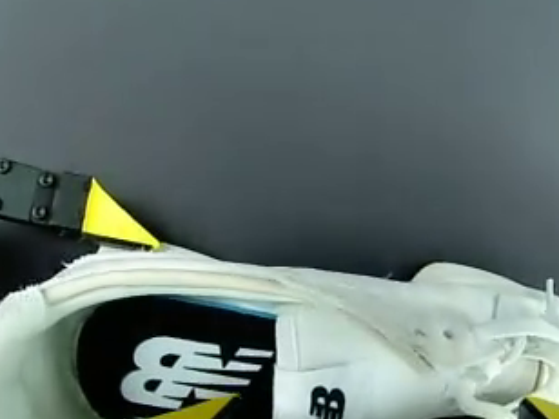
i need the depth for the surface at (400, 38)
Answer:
8.3 in
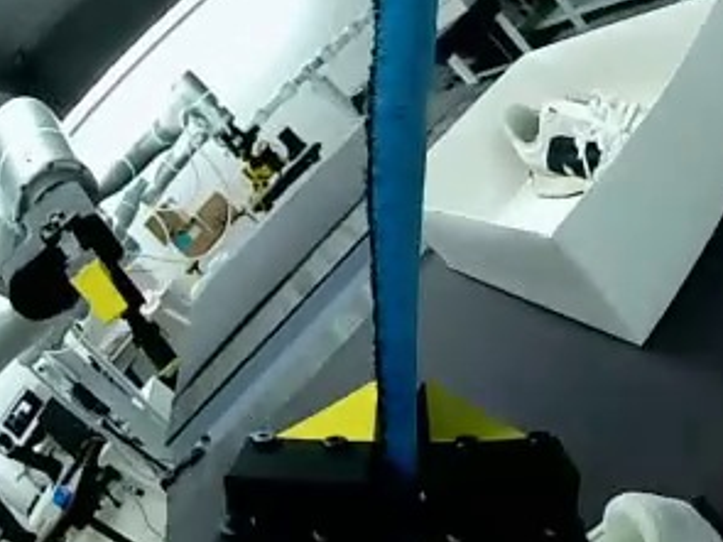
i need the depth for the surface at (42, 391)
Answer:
180.4 in
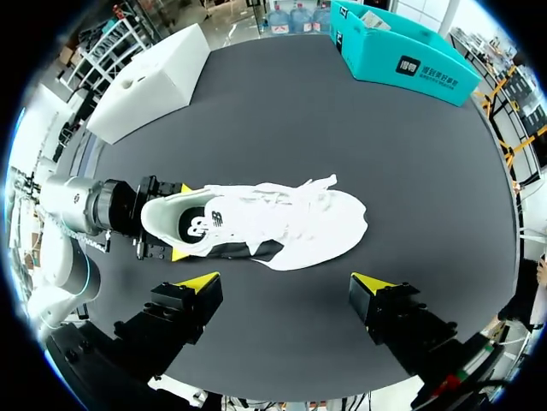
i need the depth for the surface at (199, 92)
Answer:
13.7 in
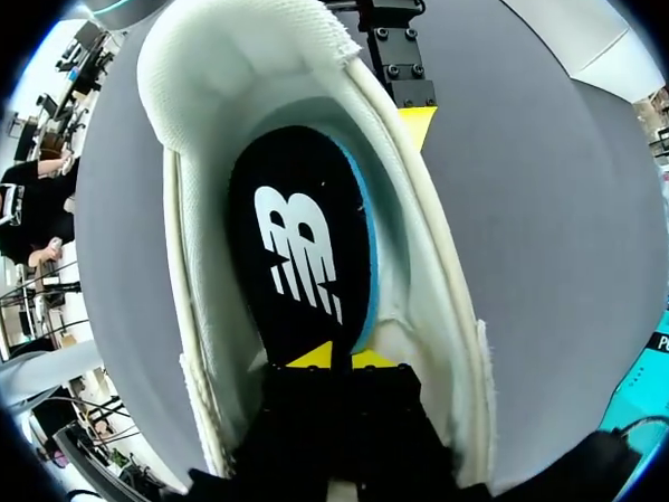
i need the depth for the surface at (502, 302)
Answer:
4.7 in
